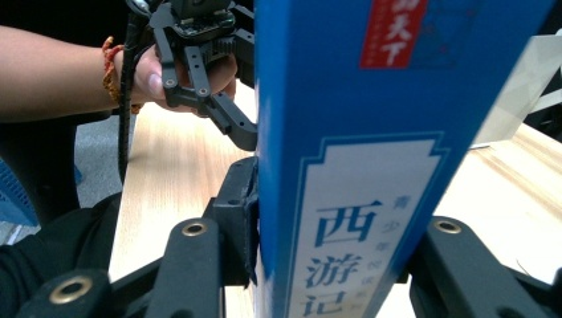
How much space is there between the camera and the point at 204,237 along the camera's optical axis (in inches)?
2.60

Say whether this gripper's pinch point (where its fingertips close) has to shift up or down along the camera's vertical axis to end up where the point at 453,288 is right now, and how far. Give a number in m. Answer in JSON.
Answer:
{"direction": "down", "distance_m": 0.017}

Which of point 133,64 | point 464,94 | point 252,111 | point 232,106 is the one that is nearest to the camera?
point 464,94

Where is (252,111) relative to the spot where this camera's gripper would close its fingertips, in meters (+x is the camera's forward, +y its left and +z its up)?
(0.353, 0.054, 0.082)

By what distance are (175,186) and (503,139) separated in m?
0.427

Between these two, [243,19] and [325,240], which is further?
[243,19]

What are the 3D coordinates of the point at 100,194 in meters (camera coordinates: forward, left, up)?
(1.180, 0.743, -0.145)

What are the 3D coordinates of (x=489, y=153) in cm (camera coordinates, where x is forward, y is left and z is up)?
(39.7, -29.0, 0.8)

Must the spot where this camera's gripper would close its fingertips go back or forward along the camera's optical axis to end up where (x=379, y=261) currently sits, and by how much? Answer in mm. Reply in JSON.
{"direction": "back", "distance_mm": 47}

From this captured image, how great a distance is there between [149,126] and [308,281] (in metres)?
0.416

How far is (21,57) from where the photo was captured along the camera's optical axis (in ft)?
0.934

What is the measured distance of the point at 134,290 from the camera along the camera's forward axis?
0.062 m

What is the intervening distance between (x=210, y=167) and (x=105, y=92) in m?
0.137

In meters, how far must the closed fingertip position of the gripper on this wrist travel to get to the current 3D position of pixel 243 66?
0.186

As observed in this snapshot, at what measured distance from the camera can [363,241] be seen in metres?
0.061

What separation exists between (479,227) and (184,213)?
0.984 feet

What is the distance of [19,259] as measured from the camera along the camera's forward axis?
0.963 feet

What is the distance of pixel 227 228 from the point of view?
7.4 cm

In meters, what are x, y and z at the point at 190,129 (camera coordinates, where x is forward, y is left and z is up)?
(0.421, 0.132, 0.043)

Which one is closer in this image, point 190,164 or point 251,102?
point 190,164

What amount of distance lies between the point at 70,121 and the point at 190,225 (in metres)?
0.413

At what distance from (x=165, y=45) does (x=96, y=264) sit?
24.4cm

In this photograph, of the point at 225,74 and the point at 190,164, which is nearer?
the point at 225,74

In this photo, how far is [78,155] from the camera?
1370 mm

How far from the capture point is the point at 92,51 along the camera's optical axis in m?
0.292

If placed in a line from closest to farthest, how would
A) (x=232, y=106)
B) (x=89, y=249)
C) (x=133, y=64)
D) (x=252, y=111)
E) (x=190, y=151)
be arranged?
1. (x=232, y=106)
2. (x=133, y=64)
3. (x=89, y=249)
4. (x=190, y=151)
5. (x=252, y=111)

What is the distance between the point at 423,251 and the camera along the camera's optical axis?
6.7 cm
